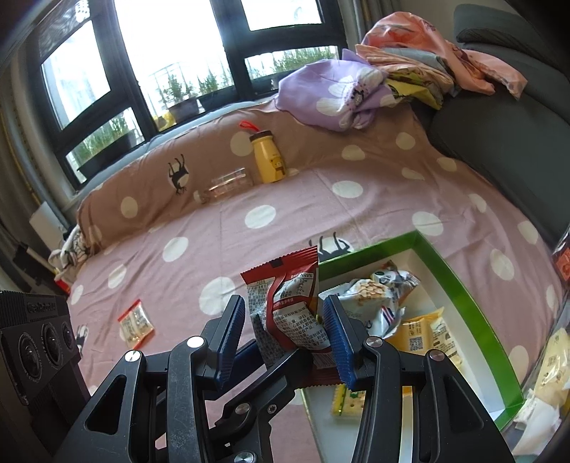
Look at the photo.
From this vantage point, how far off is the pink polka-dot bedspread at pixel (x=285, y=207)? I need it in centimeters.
46.0 cm
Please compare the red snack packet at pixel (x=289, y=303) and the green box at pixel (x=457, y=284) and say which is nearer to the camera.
The red snack packet
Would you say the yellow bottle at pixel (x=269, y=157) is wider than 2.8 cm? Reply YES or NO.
YES
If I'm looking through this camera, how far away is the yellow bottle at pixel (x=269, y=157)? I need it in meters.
0.532 m
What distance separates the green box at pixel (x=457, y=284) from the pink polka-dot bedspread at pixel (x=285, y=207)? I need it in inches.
14.0 in
